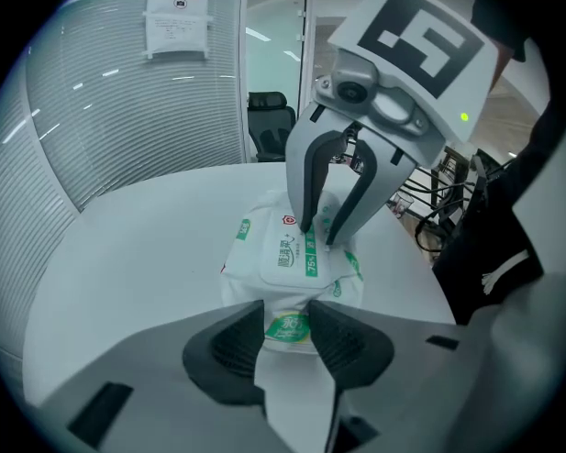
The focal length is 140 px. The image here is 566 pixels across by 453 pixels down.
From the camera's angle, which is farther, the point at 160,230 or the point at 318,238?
the point at 160,230

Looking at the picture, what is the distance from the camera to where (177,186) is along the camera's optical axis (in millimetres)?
286

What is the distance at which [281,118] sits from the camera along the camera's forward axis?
1061mm

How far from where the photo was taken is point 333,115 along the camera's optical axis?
0.283 ft

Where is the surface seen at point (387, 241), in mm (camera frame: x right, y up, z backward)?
(160, -23, -180)

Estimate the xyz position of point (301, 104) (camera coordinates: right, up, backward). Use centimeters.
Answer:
(20.3, 144.7, -131.9)

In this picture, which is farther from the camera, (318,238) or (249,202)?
(249,202)

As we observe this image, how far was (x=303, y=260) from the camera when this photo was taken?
0.121 metres

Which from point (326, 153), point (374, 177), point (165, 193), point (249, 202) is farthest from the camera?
point (165, 193)

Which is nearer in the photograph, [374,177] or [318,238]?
[374,177]

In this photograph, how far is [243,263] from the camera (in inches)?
4.77

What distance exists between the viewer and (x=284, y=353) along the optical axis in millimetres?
93

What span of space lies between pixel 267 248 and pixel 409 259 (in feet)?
0.670

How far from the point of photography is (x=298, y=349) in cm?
8.9

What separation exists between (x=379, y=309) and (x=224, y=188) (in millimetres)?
321

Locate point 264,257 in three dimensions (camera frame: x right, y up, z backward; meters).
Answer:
(-0.017, -0.028, -0.122)

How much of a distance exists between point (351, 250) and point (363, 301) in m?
0.057

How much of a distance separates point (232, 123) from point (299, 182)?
3.484ft

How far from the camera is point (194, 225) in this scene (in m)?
0.198

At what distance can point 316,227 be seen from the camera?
0.151 meters

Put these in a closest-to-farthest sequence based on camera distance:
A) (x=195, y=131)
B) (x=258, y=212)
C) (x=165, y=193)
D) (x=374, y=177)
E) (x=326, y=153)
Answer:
(x=374, y=177) → (x=326, y=153) → (x=258, y=212) → (x=165, y=193) → (x=195, y=131)

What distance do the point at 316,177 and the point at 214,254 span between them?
147 mm
